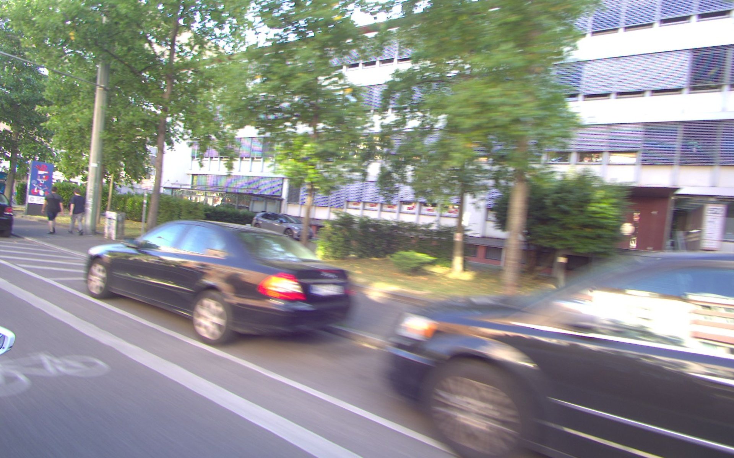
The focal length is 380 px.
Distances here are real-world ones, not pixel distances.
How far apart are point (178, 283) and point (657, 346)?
16.3 ft

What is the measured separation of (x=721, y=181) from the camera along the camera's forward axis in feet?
56.3

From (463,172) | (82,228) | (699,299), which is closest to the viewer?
(699,299)

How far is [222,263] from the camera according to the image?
4703mm

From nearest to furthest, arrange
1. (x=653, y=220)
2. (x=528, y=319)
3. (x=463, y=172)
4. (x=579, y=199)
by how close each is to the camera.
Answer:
1. (x=528, y=319)
2. (x=463, y=172)
3. (x=579, y=199)
4. (x=653, y=220)

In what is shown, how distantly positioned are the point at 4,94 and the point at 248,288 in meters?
28.7

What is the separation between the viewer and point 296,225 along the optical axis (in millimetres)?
23272

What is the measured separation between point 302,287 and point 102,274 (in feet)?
13.1

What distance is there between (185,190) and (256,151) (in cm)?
687

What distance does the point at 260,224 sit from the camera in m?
24.6

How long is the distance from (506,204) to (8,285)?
1623 centimetres

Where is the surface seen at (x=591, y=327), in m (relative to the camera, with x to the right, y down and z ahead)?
(1.40, 0.53, 2.36)

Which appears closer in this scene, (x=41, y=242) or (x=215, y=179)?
(x=41, y=242)

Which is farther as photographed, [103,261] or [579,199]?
[579,199]

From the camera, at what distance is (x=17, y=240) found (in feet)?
41.0

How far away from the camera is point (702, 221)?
15.6m

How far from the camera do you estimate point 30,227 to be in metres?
16.1

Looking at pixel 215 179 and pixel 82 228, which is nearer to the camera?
pixel 82 228

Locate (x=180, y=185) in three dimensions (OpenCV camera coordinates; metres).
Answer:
(-16.88, -4.66, 33.90)

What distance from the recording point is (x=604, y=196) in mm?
12214

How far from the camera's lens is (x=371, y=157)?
13428 millimetres

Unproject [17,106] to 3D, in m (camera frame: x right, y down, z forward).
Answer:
(-23.23, -8.43, 24.92)

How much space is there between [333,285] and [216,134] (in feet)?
40.3
